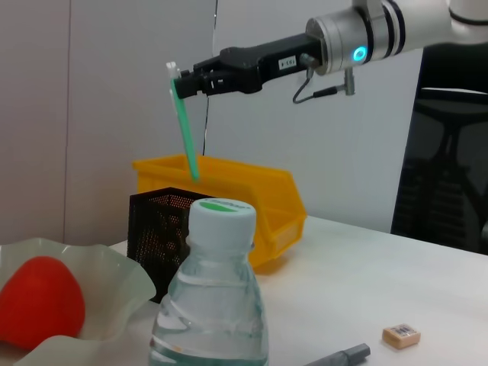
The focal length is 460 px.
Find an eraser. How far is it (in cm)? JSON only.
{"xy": [402, 335], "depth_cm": 45.4}
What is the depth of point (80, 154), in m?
0.632
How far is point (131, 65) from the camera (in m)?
0.700
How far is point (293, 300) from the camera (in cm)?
53.3
